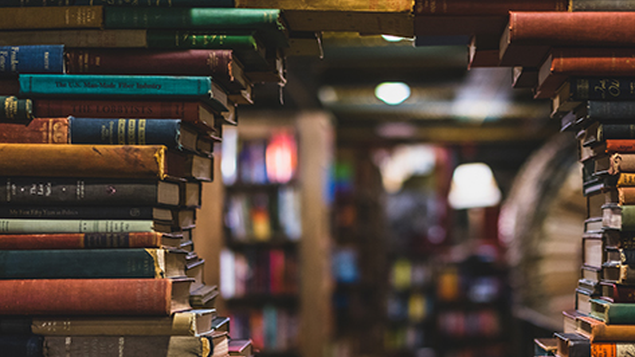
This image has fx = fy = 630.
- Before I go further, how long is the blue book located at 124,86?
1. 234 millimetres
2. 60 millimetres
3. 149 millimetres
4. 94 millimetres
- 1
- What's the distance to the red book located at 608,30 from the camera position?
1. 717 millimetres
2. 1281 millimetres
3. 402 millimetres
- 1
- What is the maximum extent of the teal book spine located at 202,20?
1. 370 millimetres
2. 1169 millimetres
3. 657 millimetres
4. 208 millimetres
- 4
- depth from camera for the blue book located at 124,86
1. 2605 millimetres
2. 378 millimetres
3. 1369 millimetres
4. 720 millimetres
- 4
